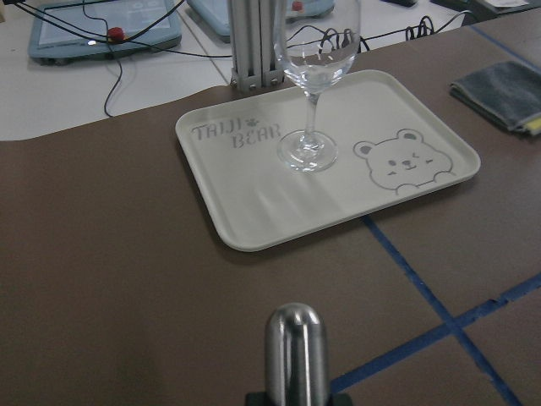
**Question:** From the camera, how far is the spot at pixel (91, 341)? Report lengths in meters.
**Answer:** Roughly 0.323 m.

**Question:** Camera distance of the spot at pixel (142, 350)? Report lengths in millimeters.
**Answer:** It's about 318 mm away.

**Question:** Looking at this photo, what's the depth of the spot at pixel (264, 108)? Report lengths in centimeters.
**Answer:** Approximately 51.5 cm.

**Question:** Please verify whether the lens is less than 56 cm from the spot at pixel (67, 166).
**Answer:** Yes.

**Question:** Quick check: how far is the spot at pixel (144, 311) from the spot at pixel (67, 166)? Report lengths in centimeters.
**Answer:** Best guess: 21.4 cm.

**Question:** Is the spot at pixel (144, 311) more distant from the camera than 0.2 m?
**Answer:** Yes.

